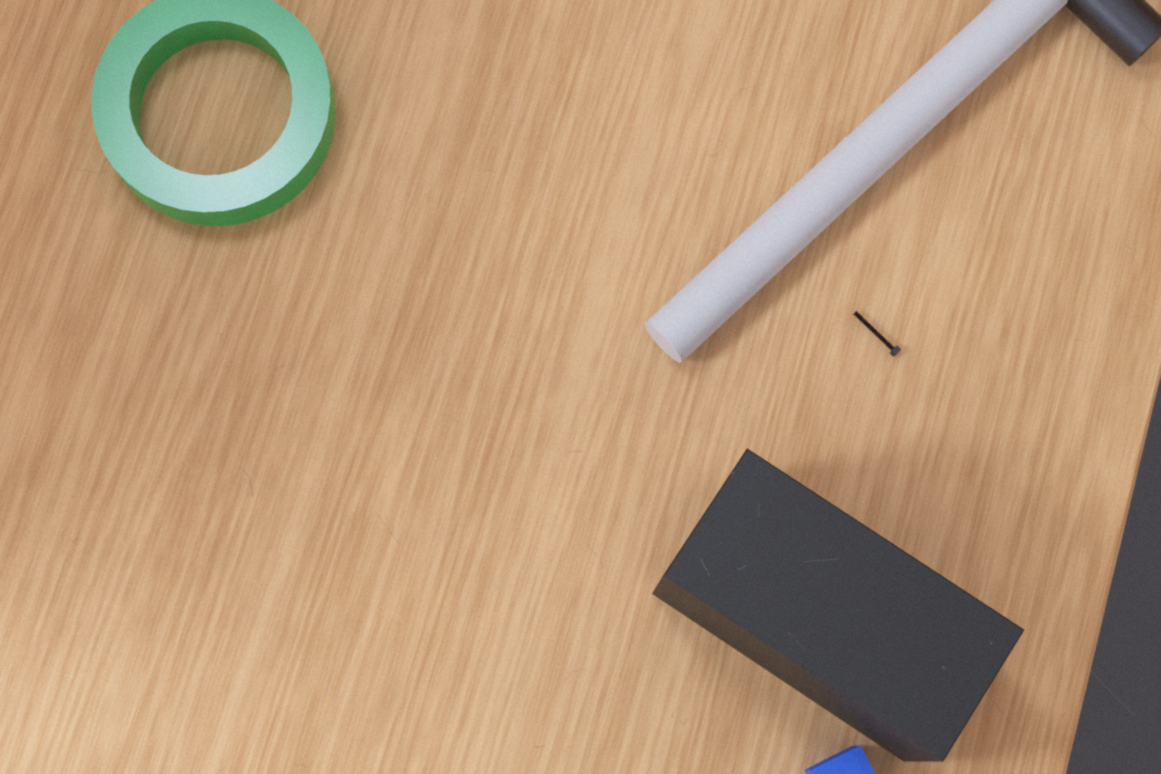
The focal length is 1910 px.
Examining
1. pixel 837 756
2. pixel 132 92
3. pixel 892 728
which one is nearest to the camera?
pixel 892 728

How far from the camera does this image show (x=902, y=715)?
0.777m

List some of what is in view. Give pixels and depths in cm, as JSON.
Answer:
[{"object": "bolt", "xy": [878, 334], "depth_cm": 89.6}]

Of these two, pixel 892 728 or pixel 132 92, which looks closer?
pixel 892 728

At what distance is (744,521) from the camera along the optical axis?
79.2 centimetres

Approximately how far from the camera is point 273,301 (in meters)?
0.898

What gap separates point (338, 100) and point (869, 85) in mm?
256

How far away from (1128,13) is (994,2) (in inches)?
2.47

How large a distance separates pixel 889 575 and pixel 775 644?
0.056m

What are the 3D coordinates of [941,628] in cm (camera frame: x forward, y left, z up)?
(78.5, -14.8, -9.9)

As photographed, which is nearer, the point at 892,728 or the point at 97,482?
the point at 892,728

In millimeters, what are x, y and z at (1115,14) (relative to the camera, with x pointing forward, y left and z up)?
(907, -254, 177)

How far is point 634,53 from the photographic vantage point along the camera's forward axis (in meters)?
0.925

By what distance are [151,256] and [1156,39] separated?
490 millimetres

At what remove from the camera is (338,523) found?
87.9 cm

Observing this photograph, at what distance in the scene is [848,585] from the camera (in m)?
0.787

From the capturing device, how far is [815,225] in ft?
2.913

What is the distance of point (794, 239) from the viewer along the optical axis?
2.901 ft
